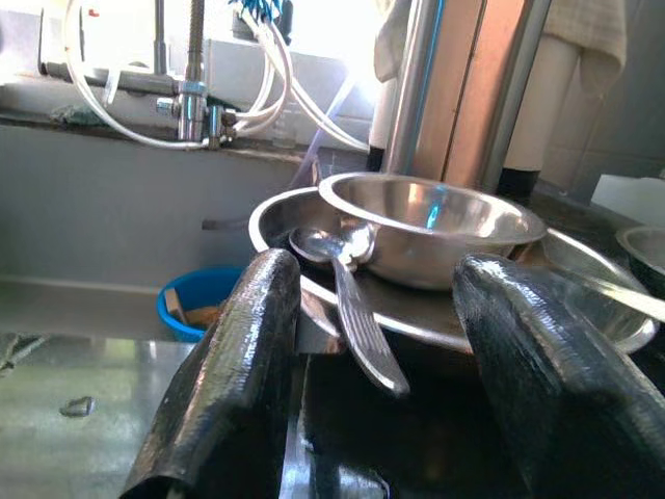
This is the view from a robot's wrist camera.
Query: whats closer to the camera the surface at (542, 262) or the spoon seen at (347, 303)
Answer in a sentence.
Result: The spoon seen at (347, 303) is in front.
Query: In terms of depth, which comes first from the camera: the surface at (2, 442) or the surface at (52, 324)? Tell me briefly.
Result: The surface at (2, 442), it seems.
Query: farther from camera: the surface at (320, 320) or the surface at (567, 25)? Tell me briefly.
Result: Looks like the surface at (567, 25).
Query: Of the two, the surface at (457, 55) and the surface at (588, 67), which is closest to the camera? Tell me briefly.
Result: The surface at (457, 55).
